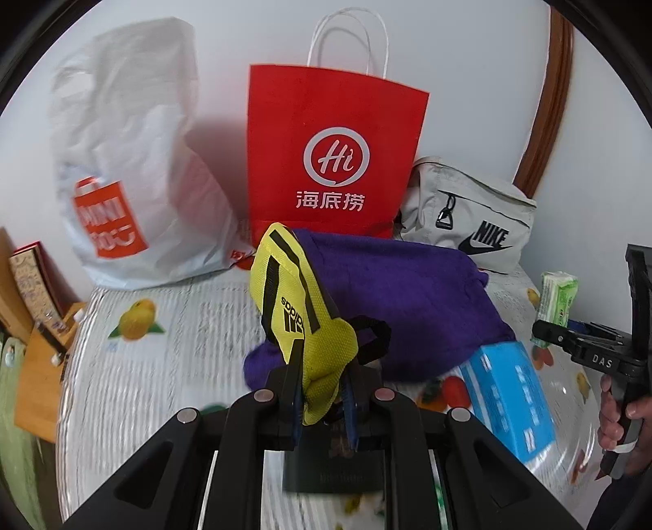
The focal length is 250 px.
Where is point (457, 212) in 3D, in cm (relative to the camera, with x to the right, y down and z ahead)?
(23.6, -12.4, 38.0)

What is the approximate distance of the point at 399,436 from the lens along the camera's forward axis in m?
0.056

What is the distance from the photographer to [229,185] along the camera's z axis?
38.8 cm

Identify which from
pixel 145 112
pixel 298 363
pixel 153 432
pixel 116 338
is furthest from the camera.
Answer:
pixel 116 338

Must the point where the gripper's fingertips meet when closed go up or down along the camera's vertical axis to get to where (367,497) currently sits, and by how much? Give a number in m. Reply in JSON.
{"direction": "down", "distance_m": 0.124}

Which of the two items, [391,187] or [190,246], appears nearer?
[190,246]

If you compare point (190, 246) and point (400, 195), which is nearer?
point (190, 246)

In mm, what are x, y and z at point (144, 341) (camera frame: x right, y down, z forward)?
(-213, 70, 240)

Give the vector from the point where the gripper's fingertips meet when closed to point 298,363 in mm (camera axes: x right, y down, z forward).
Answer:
(-9, -5, -41)

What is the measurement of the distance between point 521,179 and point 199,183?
0.786 meters

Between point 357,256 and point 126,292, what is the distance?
35.8 cm

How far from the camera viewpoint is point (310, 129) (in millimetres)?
258

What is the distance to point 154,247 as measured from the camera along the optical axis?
0.758ft

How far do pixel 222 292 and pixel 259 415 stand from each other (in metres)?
0.272

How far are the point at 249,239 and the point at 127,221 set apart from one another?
0.206 meters

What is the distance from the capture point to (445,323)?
12.73 inches

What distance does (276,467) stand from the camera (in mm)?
182

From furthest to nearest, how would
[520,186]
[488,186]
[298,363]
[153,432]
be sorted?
1. [520,186]
2. [488,186]
3. [153,432]
4. [298,363]

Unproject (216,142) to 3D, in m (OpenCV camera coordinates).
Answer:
(-0.171, -0.229, 0.334)

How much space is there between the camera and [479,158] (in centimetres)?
46.6

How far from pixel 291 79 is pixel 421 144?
12.61 inches

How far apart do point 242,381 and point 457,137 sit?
0.593 meters

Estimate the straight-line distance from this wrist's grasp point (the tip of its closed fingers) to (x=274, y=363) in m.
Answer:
0.095

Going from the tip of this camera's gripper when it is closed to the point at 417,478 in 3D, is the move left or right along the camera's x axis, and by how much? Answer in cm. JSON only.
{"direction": "right", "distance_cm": 2.2}

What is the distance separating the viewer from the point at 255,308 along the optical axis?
0.305 metres

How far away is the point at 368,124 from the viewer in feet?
0.857
